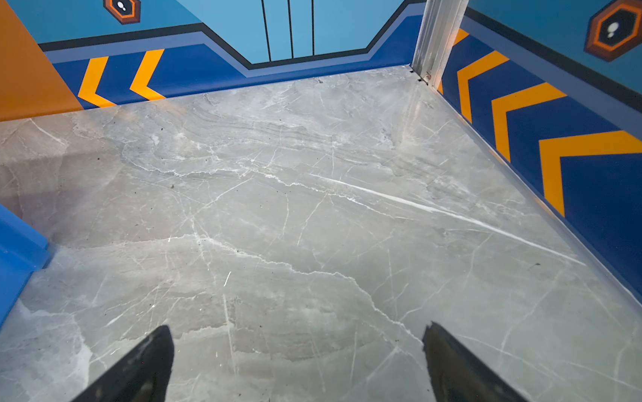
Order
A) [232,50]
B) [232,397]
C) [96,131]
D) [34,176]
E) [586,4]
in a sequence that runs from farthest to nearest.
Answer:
[232,50]
[96,131]
[34,176]
[586,4]
[232,397]

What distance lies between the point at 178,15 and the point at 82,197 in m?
0.26

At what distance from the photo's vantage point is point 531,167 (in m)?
0.32

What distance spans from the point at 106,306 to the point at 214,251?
8.8cm

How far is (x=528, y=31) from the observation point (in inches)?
11.69

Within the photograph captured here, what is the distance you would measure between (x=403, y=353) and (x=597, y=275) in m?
0.16

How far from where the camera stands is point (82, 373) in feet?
0.52

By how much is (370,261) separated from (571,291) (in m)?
0.14

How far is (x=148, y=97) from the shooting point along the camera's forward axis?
1.306 ft

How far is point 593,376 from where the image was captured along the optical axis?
17.0 centimetres

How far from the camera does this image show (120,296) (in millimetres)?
189

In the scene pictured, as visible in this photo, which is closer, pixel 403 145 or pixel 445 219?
pixel 445 219

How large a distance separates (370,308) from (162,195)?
0.23m

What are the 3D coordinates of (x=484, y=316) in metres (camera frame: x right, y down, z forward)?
(0.112, 0.075, 0.189)

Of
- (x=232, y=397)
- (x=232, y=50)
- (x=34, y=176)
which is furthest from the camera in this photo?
(x=232, y=50)

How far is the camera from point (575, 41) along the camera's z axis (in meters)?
0.26

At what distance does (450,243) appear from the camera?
8.78 inches

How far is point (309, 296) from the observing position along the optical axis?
194mm

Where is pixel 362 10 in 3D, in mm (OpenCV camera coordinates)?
(62, -273, 384)

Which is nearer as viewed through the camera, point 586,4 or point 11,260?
point 11,260

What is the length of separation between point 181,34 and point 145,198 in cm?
25.1

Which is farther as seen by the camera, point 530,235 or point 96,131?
point 96,131

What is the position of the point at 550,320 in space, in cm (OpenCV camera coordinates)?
(15.5, 7.5, 18.9)
